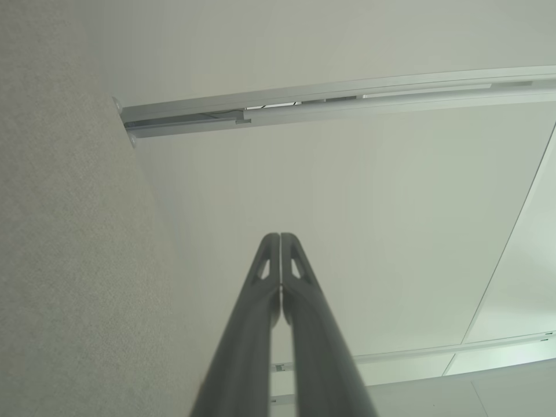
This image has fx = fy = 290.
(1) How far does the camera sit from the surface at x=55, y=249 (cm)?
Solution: 19.4 cm
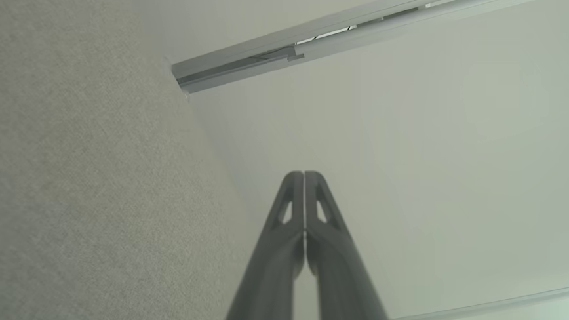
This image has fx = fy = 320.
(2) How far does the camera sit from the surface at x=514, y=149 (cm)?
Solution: 65.9 cm
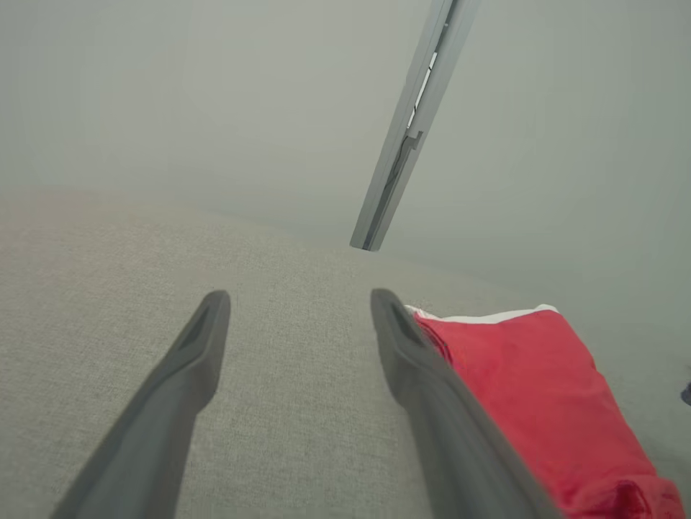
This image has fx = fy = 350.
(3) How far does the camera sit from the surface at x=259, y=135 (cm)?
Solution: 64.9 cm
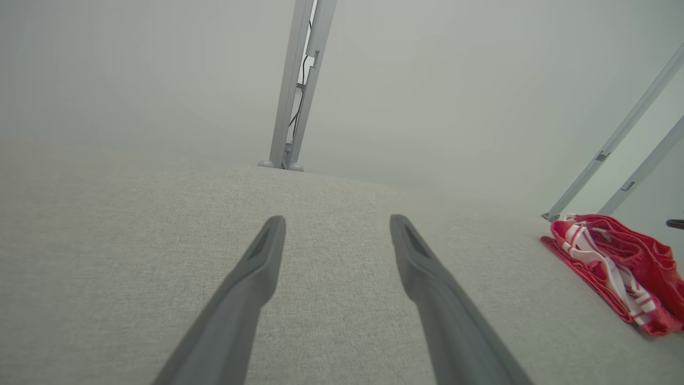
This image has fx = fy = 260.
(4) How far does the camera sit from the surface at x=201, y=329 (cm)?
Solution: 5.9 cm
